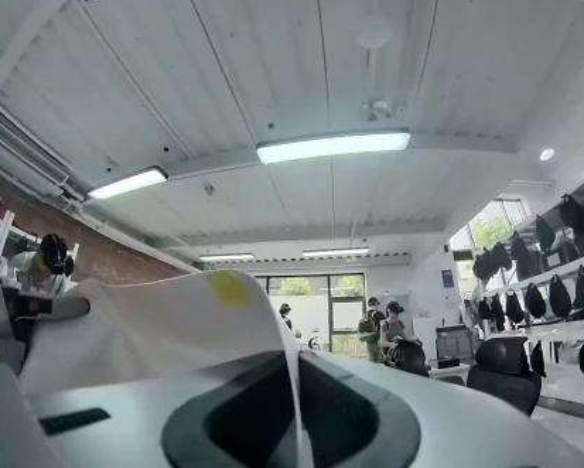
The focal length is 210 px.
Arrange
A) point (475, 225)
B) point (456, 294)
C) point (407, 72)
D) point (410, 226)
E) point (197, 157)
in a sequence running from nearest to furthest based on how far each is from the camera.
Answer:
point (407, 72) → point (197, 157) → point (410, 226) → point (456, 294) → point (475, 225)

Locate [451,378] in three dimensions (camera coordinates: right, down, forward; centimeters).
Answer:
(129.1, 116.0, 124.7)

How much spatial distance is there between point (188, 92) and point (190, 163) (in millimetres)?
801

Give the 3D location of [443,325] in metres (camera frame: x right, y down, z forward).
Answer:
(3.218, 1.933, 3.688)

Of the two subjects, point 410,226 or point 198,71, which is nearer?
point 198,71

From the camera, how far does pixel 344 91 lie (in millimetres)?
1447

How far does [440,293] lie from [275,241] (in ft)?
12.21

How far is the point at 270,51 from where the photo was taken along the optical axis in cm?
120.3

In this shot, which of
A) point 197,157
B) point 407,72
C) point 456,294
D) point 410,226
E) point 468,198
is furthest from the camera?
point 456,294

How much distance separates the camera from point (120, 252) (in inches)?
137.16

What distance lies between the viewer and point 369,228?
11.064 feet

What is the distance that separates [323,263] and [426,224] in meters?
2.30

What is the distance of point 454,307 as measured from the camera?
12.398 feet

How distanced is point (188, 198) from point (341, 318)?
143.89 inches

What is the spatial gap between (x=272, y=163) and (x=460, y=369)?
107.00 inches

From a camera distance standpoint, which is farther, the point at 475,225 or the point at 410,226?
the point at 475,225

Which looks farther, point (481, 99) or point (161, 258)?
point (161, 258)

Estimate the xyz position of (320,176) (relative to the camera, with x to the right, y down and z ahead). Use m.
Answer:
(0.318, -0.664, 2.387)

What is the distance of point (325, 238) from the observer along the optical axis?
347.3cm

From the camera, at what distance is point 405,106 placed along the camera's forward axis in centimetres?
149.1

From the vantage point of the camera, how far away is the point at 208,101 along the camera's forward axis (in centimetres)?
154.7

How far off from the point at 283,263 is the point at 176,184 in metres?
3.04

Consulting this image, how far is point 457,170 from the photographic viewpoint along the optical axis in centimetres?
202.6
